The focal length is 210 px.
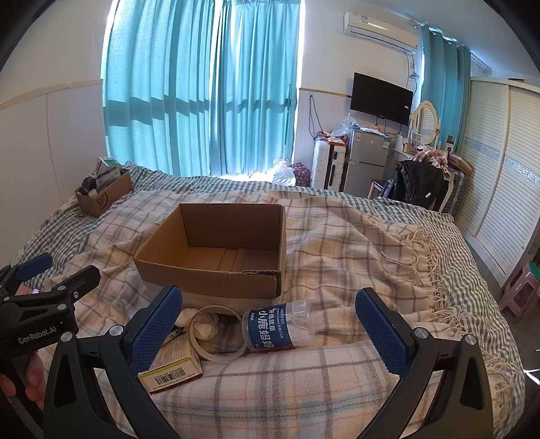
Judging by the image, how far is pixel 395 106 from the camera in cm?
168.1

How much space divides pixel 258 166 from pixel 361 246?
2.20m

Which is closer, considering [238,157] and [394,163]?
[394,163]

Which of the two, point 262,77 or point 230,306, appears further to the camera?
point 262,77

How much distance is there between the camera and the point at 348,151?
1.81 m

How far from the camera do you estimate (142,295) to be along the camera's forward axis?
0.32 meters

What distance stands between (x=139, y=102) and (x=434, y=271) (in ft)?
5.08

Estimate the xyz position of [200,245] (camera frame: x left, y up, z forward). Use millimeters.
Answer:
(157, -42, 451)

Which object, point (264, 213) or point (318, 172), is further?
point (318, 172)

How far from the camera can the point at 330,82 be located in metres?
1.74

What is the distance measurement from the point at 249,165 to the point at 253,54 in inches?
53.84

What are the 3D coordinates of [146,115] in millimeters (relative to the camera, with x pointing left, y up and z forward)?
(770, 696, 1003)

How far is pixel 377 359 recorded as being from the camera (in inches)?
6.38

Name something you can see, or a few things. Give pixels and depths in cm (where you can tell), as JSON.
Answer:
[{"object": "empty cardboard box", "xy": [216, 250], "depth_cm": 44.6}, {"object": "water bottle", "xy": [282, 326]}]

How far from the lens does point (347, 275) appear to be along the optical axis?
1.200ft

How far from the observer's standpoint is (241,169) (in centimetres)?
248.2

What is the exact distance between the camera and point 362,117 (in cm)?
186.3

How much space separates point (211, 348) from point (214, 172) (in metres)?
2.40
